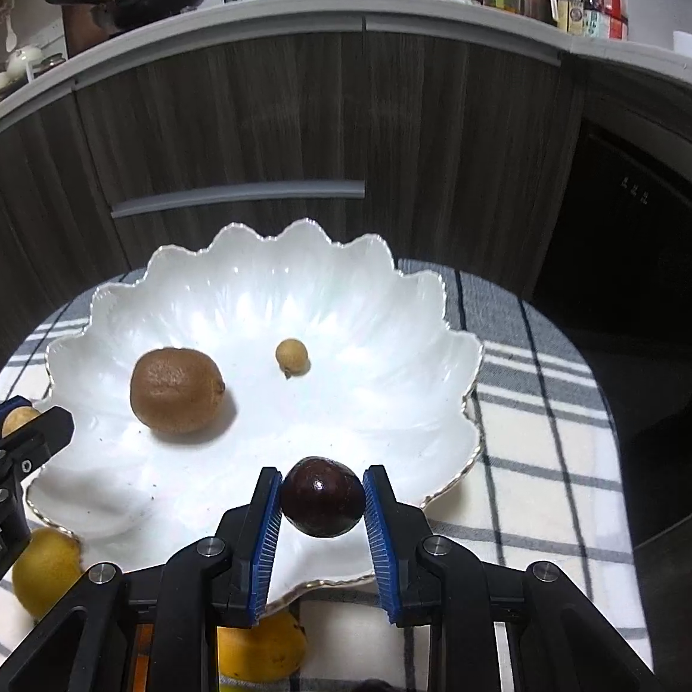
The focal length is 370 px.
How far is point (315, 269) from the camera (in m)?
0.286
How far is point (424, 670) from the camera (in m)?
0.143
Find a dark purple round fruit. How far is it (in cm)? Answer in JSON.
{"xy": [322, 505], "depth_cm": 10.7}
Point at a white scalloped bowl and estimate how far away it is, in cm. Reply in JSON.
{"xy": [376, 328], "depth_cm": 26.4}
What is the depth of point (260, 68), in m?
0.463
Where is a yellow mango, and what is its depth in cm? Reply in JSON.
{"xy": [263, 650], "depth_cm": 13.2}
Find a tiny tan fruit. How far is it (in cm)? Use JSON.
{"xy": [291, 356], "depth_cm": 25.5}
